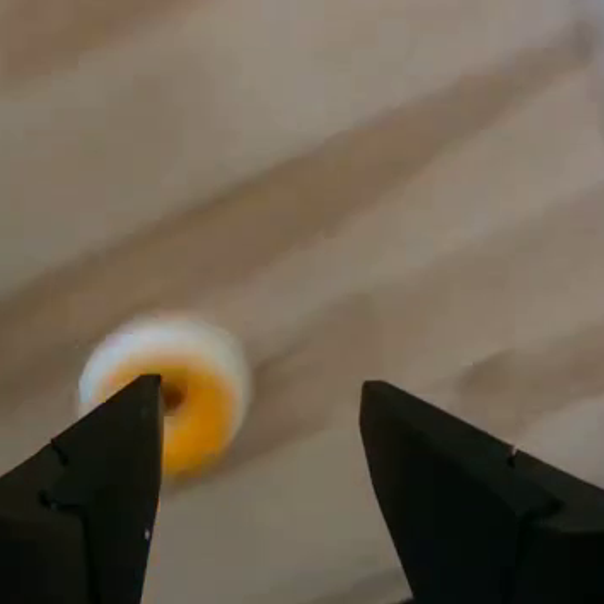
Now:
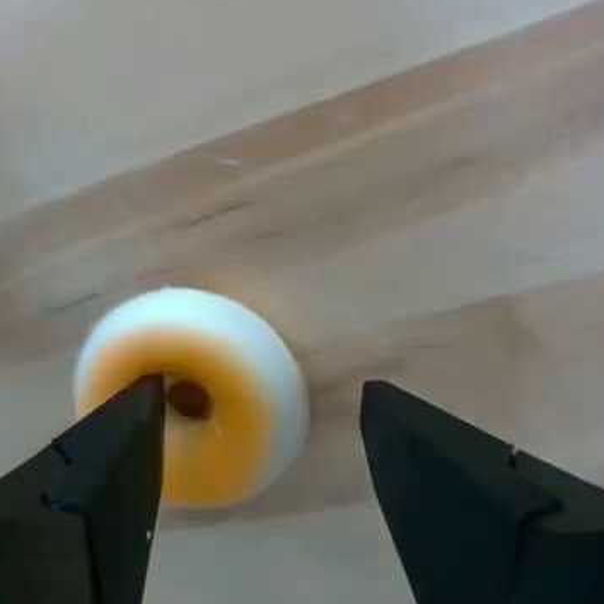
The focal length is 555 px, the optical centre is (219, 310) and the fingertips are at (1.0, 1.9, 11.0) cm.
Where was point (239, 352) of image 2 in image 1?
[211, 359]
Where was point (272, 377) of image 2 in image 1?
[230, 368]
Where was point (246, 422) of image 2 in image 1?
[212, 405]
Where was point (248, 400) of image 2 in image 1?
[213, 388]
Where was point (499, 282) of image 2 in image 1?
[354, 283]
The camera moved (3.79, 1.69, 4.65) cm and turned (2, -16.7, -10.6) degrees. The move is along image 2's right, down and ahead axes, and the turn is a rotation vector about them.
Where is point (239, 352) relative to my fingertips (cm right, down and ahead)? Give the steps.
In image 1: (211, 359)
Lens distortion: small
Without the rotation = (211, 359) rotated by (-2, 16.7, 10.6) degrees = (365, 394)
Disparity in x = 365 - 239 = 126 px
Pixels from centre = 365 - 219 = 146 px
Depth = (focal length · move right - pixels from centre · move ahead) / disparity = (555 · 3.79 - 146 · 4.65) / 126 = (2103.45 - 678.9) / 126 = 1424.55 / 126 = 11.3 cm
Right of the camera = (x - centre x) · depth / focal length = (239 - 219) · 11.3 / 555 = 0.4 cm
Down from the camera = (y - centre y) · depth / focal length = (352 - 310) · 11.3 / 555 = 0.9 cm
From the fingertips = (right, down, depth) - fingertips = (0.4, 0.9, 11.3) - (1.0, 1.9, 11.0) = (-0.6, -1.0, 0.3) cm
Between the fingers? maybe
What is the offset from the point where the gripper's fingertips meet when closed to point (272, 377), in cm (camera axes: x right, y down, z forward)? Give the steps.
In image 1: (230, 368)
Lens distortion: small
Without the rotation = (230, 368) rotated by (-2, 16.7, 10.6) degrees = (383, 408)
Disparity in x = 383 - 272 = 111 px
Pixels from centre = 383 - 219 = 164 px
Depth = (focal length · move right - pixels from centre · move ahead) / disparity = (555 · 3.79 - 164 · 4.65) / 111 = (2103.45 - 762.6) / 111 = 1340.85 / 111 = 12.1 cm
Right of the camera = (x - centre x) · depth / focal length = (272 - 219) · 12.1 / 555 = 1.2 cm
Down from the camera = (y - centre y) · depth / focal length = (377 - 310) · 12.1 / 555 = 1.5 cm
From the fingertips = (right, down, depth) - fingertips = (1.2, 1.5, 12.1) - (1.0, 1.9, 11.0) = (0.2, -0.4, 1.1) cm
Between the fingers? maybe
